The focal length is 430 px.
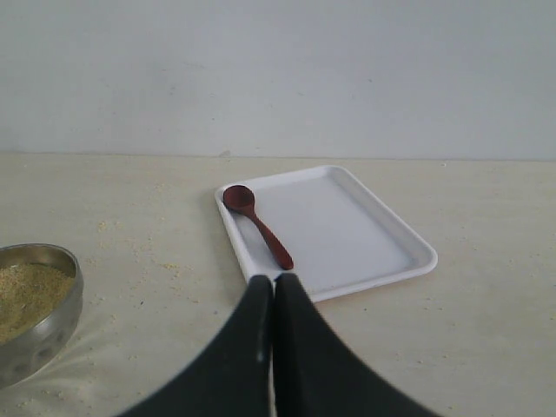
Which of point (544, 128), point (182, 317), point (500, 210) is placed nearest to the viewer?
point (182, 317)

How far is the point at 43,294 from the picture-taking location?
1.261 ft

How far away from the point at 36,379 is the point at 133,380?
0.080 meters

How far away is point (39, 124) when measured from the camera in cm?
74.8

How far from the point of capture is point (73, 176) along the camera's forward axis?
682 millimetres

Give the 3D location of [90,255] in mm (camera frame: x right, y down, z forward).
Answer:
(-212, 75, 492)

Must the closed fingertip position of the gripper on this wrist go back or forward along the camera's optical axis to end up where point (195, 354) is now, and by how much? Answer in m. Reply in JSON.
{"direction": "forward", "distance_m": 0.241}

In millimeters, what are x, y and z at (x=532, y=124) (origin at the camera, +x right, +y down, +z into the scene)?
(367, -94, 618)

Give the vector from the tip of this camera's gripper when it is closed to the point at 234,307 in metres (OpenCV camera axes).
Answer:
(-0.040, 0.079, 0.288)

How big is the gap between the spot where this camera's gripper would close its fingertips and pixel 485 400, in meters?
0.272

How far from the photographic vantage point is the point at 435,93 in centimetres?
61.6

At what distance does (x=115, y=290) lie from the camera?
43.8cm

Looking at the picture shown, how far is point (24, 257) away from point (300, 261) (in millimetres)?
268

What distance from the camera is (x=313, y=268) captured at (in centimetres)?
45.0

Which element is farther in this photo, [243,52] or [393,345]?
[243,52]

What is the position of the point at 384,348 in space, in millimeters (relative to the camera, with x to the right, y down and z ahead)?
(89, 131, 357)

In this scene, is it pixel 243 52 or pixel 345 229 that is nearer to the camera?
pixel 345 229

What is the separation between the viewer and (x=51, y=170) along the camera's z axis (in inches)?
27.79

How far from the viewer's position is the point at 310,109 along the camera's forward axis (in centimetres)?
65.8

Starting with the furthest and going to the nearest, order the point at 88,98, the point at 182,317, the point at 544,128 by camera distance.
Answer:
the point at 88,98
the point at 544,128
the point at 182,317

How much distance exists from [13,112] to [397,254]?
2.222 feet

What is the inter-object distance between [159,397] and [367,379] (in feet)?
0.107

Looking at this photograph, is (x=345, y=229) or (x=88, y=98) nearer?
(x=345, y=229)

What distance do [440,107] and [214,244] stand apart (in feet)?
1.257

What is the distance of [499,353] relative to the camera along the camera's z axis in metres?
0.348

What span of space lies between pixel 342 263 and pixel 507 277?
0.160 metres

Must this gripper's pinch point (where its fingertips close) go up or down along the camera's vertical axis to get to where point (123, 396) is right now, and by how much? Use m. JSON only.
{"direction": "down", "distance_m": 0.126}
